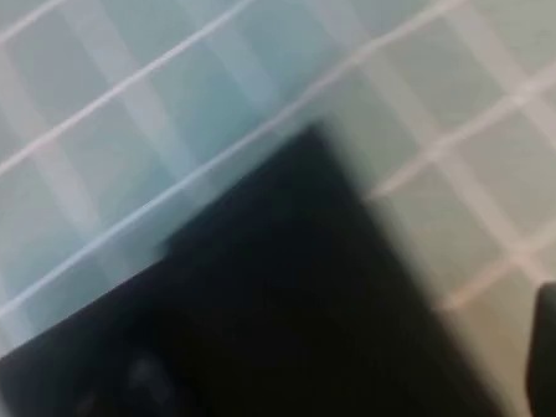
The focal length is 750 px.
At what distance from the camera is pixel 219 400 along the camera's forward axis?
0.825 feet

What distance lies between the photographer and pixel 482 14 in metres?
0.304

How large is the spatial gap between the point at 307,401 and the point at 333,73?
132 millimetres

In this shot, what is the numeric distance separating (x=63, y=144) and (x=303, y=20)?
0.112 meters

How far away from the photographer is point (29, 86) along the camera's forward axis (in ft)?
1.072

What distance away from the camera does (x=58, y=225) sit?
0.308 meters

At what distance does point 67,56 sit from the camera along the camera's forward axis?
32.8 centimetres

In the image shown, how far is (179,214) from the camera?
11.88 inches

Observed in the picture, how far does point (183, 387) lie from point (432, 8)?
180mm

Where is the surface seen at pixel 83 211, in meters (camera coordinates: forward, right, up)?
(0.308, -0.078, -0.001)

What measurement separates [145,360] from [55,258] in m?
0.073

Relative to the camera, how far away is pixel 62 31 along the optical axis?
13.04 inches

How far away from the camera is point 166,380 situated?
0.831 ft

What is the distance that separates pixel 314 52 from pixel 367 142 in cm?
4.5

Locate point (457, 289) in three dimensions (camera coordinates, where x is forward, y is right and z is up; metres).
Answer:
(0.277, 0.067, -0.030)

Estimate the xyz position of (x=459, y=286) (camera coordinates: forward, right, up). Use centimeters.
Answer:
(27.8, 6.8, -2.9)

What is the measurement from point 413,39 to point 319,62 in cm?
4.0

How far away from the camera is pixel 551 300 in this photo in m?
0.110
